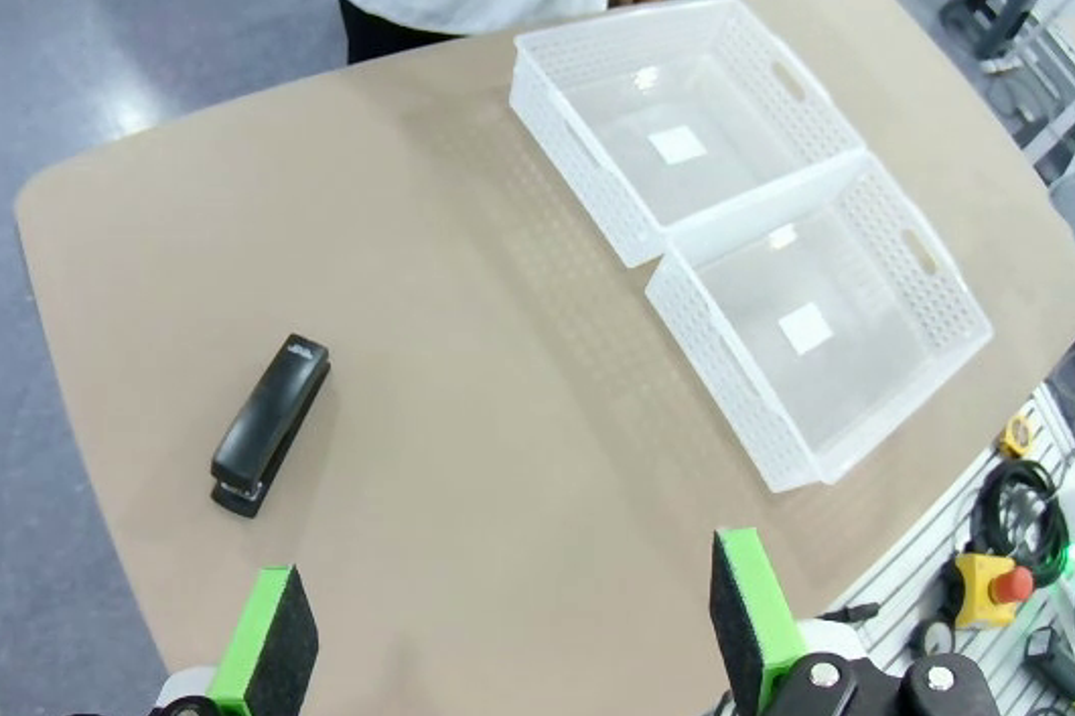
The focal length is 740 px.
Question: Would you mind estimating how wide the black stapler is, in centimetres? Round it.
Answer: 3

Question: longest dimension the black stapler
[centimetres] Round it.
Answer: 12

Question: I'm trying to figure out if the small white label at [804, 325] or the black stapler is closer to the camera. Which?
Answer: black stapler

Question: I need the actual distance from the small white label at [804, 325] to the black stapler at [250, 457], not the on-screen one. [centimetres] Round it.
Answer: 47

